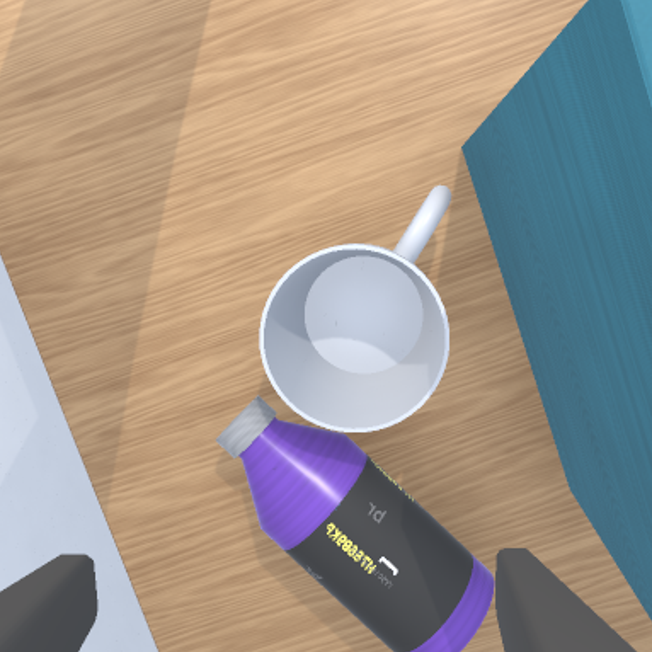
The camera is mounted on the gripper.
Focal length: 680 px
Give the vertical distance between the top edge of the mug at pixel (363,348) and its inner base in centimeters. 7.3
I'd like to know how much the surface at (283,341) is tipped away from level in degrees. 85
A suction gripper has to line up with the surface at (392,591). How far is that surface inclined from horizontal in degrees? 3
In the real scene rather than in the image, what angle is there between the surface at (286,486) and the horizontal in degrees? 31
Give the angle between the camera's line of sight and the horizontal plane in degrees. 79
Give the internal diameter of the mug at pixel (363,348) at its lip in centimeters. 7.8
